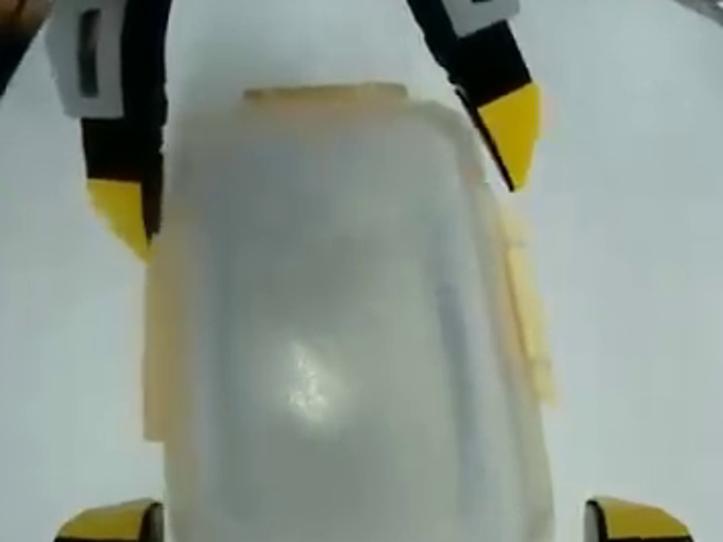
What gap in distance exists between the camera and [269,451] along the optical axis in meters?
0.151

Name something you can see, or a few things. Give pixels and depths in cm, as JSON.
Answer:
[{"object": "container", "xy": [334, 352], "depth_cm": 16.7}]

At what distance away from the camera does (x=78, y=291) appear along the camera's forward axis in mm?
185

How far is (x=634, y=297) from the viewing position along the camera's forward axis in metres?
0.213

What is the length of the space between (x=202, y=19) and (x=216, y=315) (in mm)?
246

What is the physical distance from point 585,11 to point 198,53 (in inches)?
14.84

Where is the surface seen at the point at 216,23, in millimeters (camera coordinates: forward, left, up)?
(272, 109, 188)

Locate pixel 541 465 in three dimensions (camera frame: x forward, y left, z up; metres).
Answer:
(0.168, -0.082, -0.087)

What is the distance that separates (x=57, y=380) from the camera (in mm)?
166

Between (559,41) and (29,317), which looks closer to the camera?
(29,317)

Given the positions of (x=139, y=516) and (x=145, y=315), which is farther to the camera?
(x=145, y=315)

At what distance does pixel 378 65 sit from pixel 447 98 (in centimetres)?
5.1

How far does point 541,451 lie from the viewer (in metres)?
0.172

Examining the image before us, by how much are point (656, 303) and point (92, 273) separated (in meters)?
0.316

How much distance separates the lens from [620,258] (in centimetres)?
22.2

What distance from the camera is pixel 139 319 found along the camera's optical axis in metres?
0.182

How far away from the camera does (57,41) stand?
9.2 centimetres

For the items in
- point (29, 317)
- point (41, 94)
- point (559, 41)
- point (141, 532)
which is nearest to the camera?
point (141, 532)
